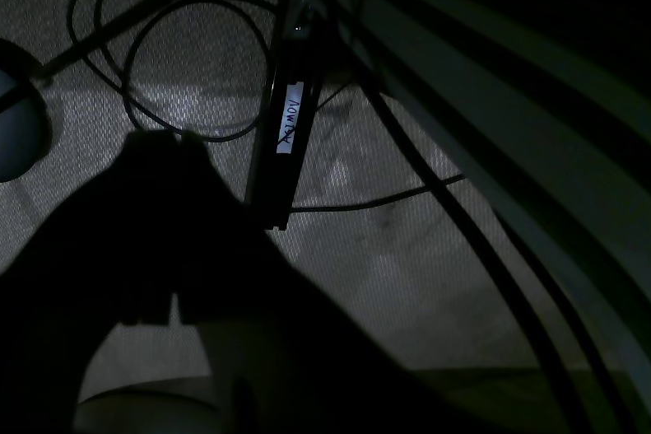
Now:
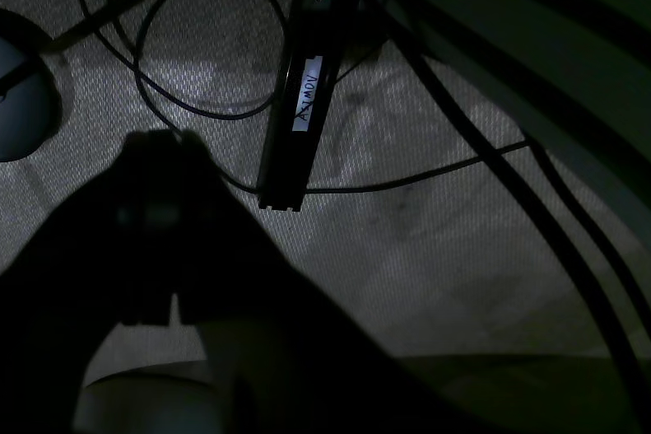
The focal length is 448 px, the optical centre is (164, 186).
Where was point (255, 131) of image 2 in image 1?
[241, 152]
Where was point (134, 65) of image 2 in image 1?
[122, 89]
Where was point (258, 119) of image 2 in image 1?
[244, 140]
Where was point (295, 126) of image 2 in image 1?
[279, 148]
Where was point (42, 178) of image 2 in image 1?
[33, 198]
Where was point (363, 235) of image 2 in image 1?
[349, 253]
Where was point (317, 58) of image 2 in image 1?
[298, 84]
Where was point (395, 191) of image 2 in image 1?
[378, 209]
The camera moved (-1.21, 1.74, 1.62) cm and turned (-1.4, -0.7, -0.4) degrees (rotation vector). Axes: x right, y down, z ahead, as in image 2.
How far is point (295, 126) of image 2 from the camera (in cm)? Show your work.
Same point in image 1: (279, 148)
Lens distortion: small
With the camera's turn undone = (279, 148) rotated by (1.4, 0.7, 0.4) degrees = (285, 138)
Shift in y = 138 - 126 = 12 px
Pixels from centre = 138 - 186 = -48 px
Depth = (focal length × move down - pixels from centre × move ahead) / shift = (448 × 1.74 - (-48) × 1.62) / 12 = (779.52 - (-77.76)) / 12 = 857.28 / 12 = 71.4 cm
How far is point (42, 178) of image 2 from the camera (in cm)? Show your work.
Same point in image 1: (33, 198)
Lens distortion: small
With the camera's turn undone = (33, 198) rotated by (1.4, 0.7, 0.4) degrees = (39, 186)
Shift in y = 186 - 178 = 8 px, too small to triangulate
Estimated depth ≈ 91.5 cm
